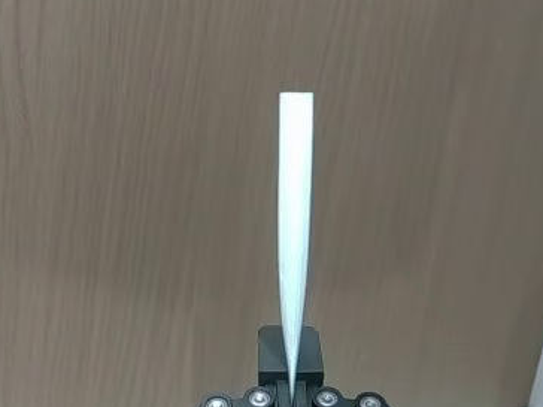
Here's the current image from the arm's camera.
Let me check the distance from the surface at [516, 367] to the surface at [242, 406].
Between the surface at [516, 367] and the surface at [242, 406], the distance is 65.3 cm.
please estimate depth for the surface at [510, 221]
The depth of the surface at [510, 221] is 59.3 cm.
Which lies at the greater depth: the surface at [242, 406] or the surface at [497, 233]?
In terms of distance to the camera, between the surface at [242, 406] and the surface at [497, 233] the larger belongs to the surface at [497, 233].
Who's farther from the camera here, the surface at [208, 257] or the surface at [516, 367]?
Between the surface at [516, 367] and the surface at [208, 257], the one that lies farther from the camera is the surface at [516, 367].
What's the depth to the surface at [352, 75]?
From the lens, the surface at [352, 75] is about 39.3 cm away.
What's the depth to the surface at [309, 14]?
The surface at [309, 14] is at a depth of 35.6 cm.
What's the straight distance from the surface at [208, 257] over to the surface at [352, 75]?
The Euclidean distance from the surface at [208, 257] to the surface at [352, 75] measures 15.6 cm.
